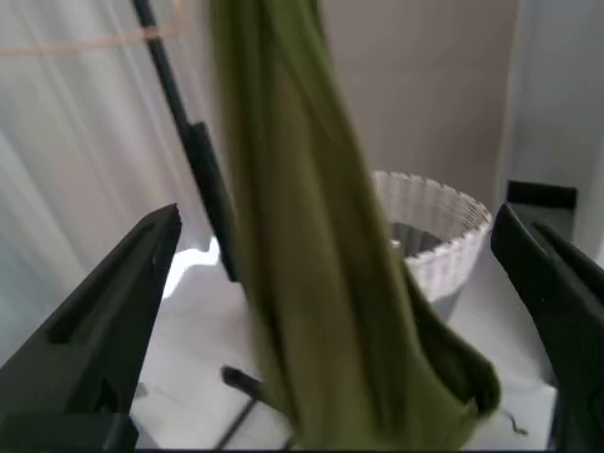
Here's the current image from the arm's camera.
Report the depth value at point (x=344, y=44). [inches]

Around 52.8 inches.

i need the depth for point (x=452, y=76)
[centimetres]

Looks like 124.5 centimetres.

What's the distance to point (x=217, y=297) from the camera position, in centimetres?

135.8 centimetres or so.

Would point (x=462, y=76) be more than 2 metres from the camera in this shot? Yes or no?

No.

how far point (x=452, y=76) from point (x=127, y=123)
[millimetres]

Approximately 995 millimetres.

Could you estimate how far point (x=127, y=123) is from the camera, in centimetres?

I'd say 123.3 centimetres.

